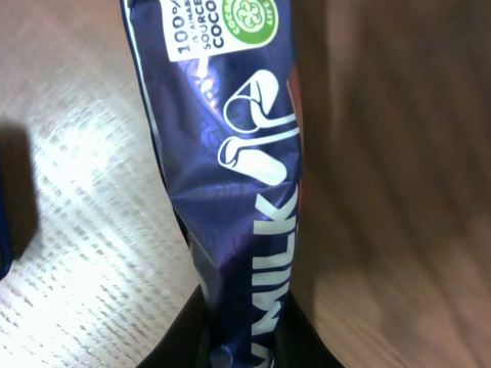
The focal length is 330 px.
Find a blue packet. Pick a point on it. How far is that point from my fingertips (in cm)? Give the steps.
Where the fingertips would meet: pixel (236, 302), depth ≈ 9.5 cm
Blue packet: pixel (213, 45), depth ≈ 5.4 cm
Ahead = object depth − fingertip depth = 5.4 − 9.5 = -4.1 cm
Right of the fingertips ≈ -0.3 cm
Down from the fingertips ≈ -5.6 cm
Straight-line distance = √(ahead² + right² + down²) = √((-4.1)² + (-0.3)² + (-5.6)²) = 6.9 cm
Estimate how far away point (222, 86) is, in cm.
5.5
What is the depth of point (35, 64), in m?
0.084
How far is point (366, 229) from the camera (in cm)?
10.2
